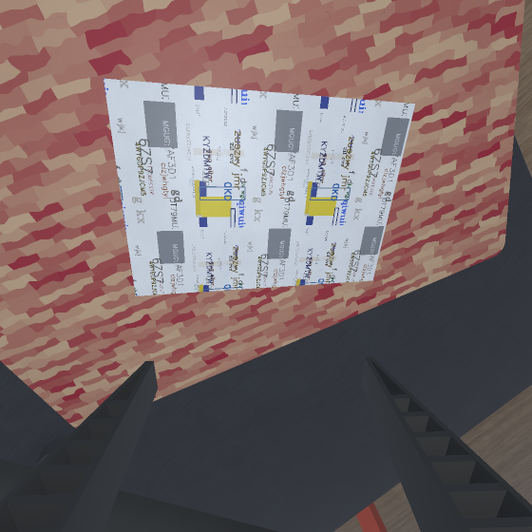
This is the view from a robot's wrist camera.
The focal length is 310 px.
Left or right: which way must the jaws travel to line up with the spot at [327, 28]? right
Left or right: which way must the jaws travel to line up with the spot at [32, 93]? left
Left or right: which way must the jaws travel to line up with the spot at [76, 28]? left
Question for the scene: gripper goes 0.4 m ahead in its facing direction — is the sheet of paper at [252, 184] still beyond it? no
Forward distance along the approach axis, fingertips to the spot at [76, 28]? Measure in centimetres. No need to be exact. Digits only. 20
